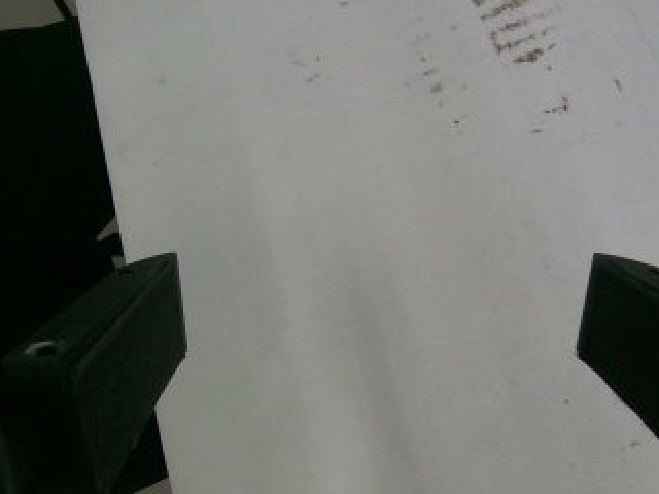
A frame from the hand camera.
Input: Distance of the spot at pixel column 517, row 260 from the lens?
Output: It's roughly 21.6 cm from the lens.
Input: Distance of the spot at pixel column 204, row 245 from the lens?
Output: It's roughly 23.3 cm from the lens.
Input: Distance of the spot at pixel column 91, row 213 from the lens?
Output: It's roughly 39.4 cm from the lens.
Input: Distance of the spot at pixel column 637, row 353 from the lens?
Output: It's roughly 7.9 cm from the lens.
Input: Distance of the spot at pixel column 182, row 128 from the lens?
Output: It's roughly 24.9 cm from the lens.
